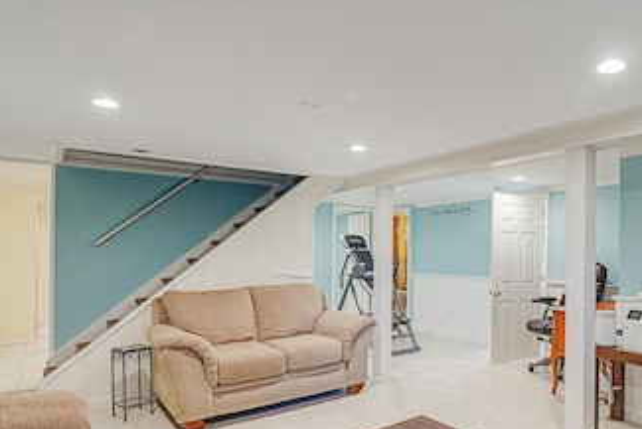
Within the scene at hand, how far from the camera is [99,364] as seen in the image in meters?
4.47

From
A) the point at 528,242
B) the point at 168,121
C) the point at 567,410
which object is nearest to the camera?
the point at 567,410

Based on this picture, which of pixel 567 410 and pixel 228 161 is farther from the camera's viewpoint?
pixel 228 161

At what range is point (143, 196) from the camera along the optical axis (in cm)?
547

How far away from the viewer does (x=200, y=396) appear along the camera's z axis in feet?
12.2

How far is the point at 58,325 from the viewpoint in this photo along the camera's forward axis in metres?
5.09

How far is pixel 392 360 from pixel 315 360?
145 cm

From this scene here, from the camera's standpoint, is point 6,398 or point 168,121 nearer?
point 6,398

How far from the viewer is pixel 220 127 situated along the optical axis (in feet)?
11.7

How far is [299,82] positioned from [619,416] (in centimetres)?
332

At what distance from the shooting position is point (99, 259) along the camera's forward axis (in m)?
5.26

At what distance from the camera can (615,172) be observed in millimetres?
4322

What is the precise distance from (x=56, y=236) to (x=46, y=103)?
218 cm

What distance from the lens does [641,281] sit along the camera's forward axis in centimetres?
316

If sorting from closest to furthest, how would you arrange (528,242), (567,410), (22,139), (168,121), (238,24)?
(238,24) → (567,410) → (168,121) → (22,139) → (528,242)

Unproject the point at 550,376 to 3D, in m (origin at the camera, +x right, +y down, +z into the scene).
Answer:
(2.41, 1.71, 4.52)

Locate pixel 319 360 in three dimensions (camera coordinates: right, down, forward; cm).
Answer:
(2, 127, 418)

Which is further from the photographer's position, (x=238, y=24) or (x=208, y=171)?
(x=208, y=171)

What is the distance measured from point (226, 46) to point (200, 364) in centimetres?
244

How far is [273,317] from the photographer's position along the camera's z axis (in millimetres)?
4710

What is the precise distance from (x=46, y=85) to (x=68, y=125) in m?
0.90

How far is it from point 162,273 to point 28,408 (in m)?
3.16

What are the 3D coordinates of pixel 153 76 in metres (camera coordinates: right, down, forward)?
(-0.74, -0.64, 2.62)
